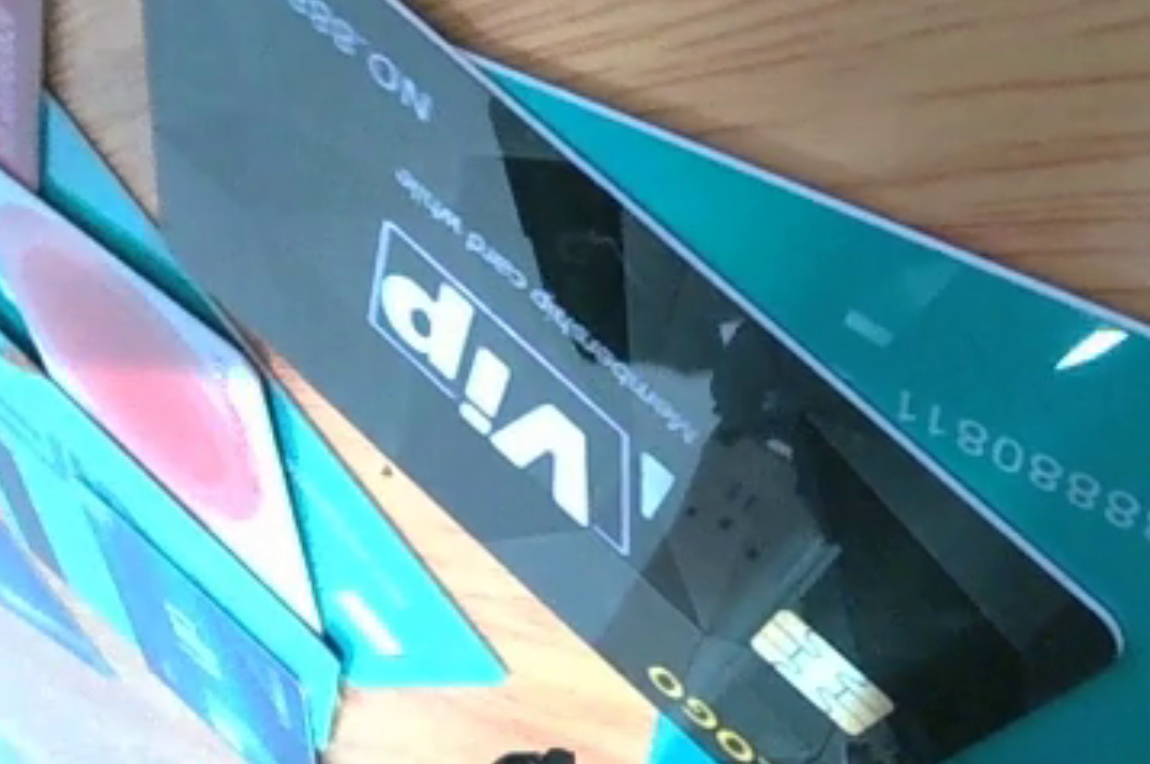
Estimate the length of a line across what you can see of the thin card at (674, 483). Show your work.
Real size: about 8.7 cm
Edges: (146, 28), (973, 741)
Apparent size = sqrt((973 - 146)^2 + (741 - 28)^2) = 1092 px
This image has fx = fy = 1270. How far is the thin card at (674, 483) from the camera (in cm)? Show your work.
Depth = focal length * real size / apparent size = 1270 * 8.7 / 1092 = 10.1 cm
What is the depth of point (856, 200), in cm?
6.8
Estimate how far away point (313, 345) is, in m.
0.121
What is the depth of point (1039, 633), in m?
0.078
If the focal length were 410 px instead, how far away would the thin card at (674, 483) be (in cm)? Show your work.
Depth = focal length * real size / apparent size = 410 * 8.7 / 1092 = 3.3 cm
